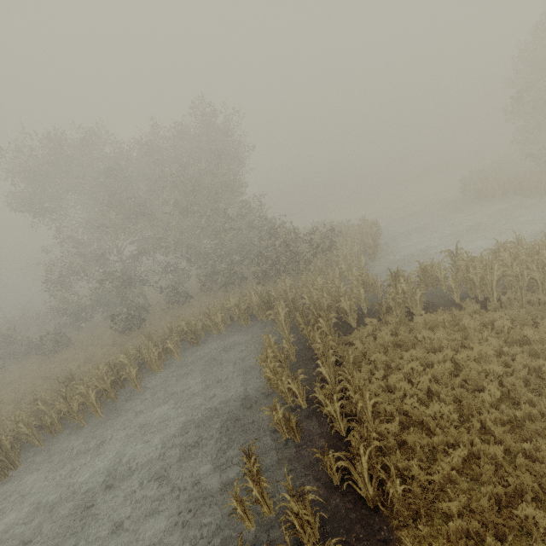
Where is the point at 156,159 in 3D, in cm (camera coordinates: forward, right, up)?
(2264, -966, 945)

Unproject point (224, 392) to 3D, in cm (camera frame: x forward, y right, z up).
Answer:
(1145, -202, -503)

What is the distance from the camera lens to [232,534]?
6363mm

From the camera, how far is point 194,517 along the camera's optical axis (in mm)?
7031

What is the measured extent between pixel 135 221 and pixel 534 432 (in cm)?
2731

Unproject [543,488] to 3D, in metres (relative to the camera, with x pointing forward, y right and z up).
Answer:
(5.20, 5.15, -4.11)

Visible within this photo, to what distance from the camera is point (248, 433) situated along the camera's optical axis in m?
8.98

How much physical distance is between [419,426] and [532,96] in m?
28.7

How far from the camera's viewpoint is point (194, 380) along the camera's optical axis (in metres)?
13.2

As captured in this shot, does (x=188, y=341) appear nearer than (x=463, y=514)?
No

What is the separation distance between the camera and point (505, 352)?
834cm

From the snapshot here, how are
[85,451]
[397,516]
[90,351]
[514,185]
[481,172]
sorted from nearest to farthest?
[397,516] → [85,451] → [90,351] → [514,185] → [481,172]

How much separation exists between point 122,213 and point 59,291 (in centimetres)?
925

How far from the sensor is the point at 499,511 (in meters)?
5.15

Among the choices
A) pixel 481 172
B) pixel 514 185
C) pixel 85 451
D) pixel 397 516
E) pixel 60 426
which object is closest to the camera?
pixel 397 516

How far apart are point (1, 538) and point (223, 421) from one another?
23.9ft

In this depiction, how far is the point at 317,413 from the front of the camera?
8781mm

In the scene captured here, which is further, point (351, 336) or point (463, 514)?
point (351, 336)

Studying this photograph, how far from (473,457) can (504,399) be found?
1998 mm

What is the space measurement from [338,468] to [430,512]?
213 centimetres

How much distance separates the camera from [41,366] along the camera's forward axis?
2122 cm

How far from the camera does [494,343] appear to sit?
8617 mm

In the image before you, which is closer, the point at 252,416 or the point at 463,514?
the point at 463,514
